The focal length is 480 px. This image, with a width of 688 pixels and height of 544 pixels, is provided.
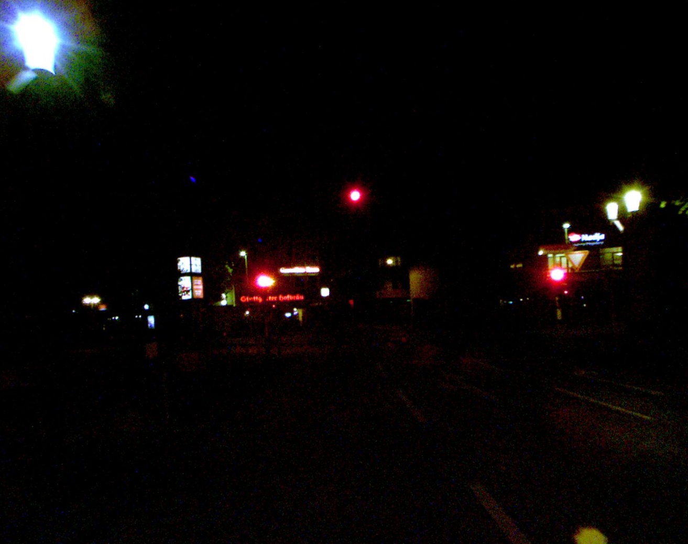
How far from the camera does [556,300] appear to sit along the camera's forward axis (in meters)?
48.3

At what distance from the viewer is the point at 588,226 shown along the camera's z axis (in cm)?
4117

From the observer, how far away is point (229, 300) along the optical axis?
52.4 m

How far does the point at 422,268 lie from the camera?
196ft

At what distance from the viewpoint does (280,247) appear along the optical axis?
54239 millimetres

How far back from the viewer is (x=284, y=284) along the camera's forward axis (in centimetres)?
5400

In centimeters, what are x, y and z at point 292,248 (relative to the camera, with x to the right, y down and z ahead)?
(-590, -258, 5465)

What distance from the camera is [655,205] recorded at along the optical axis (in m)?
39.6

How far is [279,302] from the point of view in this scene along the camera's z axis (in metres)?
53.4

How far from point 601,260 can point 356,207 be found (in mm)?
30384

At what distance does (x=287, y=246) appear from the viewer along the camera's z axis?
54.5 m

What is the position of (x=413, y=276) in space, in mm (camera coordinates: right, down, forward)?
(8850, 718, 61803)

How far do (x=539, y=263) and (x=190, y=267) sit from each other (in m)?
29.9

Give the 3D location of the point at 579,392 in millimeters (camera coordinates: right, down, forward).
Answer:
(4709, 2413, 9338)

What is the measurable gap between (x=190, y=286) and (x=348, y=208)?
11.8 m
